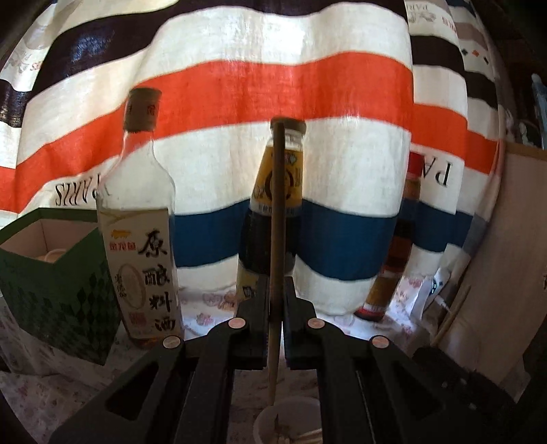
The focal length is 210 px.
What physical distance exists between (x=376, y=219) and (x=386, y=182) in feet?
0.107

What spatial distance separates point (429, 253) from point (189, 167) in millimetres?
329

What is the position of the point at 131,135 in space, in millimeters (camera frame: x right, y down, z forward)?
(-112, -74, 127)

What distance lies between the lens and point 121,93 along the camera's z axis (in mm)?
146

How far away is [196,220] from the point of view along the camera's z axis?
19.7 centimetres

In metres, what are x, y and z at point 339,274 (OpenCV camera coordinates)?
(0.062, 0.042, 0.183)

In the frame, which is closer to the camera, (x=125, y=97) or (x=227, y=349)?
(x=227, y=349)

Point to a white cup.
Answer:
[301,409]

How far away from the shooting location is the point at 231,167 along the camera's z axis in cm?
18.7

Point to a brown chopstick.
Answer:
(279, 191)

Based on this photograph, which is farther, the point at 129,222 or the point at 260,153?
the point at 260,153

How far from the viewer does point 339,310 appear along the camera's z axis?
0.195 meters

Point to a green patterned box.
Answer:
[57, 282]

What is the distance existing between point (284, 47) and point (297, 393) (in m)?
0.390

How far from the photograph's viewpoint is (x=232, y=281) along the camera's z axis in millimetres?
243

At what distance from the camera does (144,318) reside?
0.163 metres

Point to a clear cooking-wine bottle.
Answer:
(140,218)

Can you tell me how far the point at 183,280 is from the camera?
8.92 inches

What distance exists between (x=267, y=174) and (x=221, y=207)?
0.056 meters

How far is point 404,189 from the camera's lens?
9.23 inches
